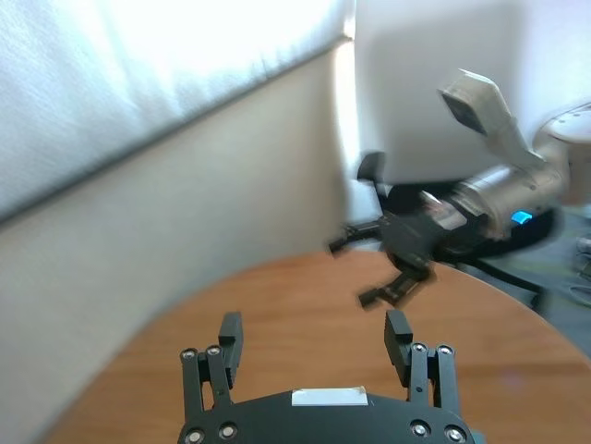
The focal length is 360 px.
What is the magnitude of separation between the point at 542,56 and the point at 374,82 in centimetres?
49.8

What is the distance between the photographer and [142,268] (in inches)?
22.28

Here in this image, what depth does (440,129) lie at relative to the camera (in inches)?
50.16

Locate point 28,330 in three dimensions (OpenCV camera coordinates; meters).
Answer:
(-0.309, 0.123, 0.421)

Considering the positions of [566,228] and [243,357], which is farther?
[566,228]

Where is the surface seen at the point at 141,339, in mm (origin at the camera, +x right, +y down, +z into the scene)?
(-223, 169, 538)

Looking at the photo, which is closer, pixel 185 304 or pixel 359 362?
pixel 359 362

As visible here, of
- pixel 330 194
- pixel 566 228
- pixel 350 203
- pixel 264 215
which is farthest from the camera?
pixel 566 228

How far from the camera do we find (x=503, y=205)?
34.1 centimetres

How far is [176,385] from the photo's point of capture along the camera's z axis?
1.467 feet

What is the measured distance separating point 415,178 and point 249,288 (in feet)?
3.331

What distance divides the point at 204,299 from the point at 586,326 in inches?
51.14

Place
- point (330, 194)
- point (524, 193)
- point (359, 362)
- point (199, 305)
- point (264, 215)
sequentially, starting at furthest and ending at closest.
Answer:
point (330, 194)
point (264, 215)
point (199, 305)
point (359, 362)
point (524, 193)

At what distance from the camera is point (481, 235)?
0.349 m

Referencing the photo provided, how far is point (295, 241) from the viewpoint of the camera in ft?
3.423

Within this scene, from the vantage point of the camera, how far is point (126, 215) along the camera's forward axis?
1.767ft

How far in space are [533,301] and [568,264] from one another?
325 mm

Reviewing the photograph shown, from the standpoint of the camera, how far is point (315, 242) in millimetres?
1168

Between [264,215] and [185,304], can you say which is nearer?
[185,304]

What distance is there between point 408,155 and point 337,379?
112.4 cm

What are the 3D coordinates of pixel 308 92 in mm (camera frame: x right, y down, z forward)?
(53, -402, 1096)

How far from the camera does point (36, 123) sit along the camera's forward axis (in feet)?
1.342

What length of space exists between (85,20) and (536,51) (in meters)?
1.200
